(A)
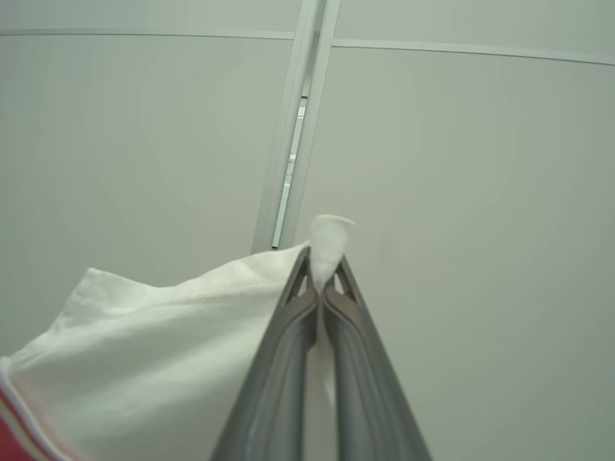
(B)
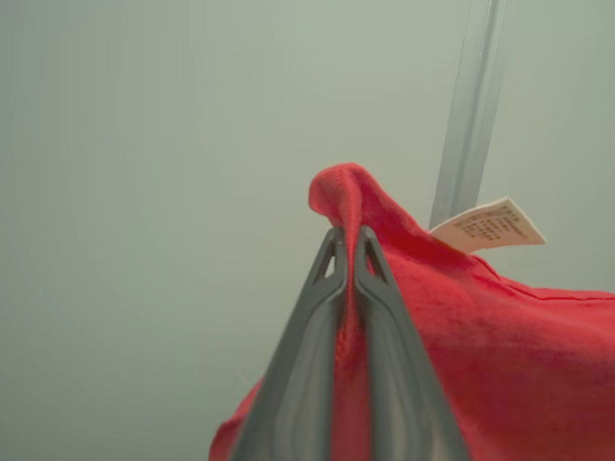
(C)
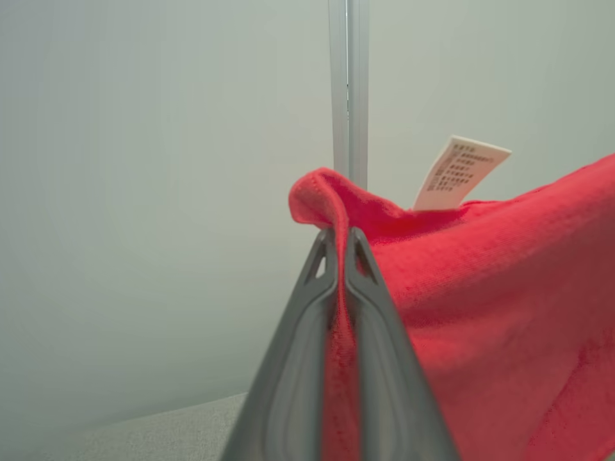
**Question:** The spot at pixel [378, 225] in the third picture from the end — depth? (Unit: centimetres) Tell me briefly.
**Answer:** It's 59.9 cm away.

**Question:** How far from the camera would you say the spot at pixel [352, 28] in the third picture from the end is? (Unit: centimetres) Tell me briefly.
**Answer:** It's 66.3 cm away.

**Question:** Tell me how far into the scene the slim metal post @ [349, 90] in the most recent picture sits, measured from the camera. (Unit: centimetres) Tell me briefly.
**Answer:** That's 55.2 cm.

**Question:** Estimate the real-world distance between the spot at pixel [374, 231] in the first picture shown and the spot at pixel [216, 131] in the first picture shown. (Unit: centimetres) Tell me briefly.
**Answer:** I get 39.1 cm.

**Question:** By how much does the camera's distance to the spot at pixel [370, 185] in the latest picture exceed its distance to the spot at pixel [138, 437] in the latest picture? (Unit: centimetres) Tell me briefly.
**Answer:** Looks like 29.0 cm.

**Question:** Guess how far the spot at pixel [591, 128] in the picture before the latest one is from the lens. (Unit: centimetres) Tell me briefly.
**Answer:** I'd say 44.8 cm.

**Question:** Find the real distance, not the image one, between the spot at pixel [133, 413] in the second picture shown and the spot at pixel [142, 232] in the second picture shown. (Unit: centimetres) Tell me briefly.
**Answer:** Estimated: 30.1 cm.

